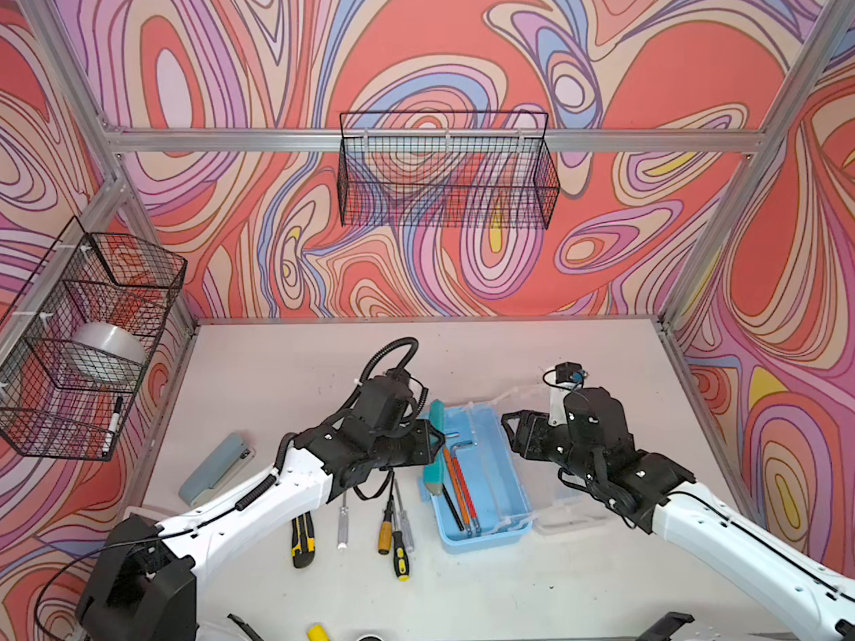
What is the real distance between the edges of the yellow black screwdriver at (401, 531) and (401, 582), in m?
0.08
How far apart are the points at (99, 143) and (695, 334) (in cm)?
130.1
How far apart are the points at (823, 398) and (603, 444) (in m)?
0.48
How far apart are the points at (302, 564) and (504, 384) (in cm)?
49.8
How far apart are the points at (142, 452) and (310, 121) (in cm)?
74.5
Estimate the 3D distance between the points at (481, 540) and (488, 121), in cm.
74.7
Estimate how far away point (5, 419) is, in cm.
63.9
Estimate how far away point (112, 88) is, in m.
0.86
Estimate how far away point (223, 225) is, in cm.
108.1
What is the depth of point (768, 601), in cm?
47.1
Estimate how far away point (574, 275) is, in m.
1.18
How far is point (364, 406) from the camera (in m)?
0.63
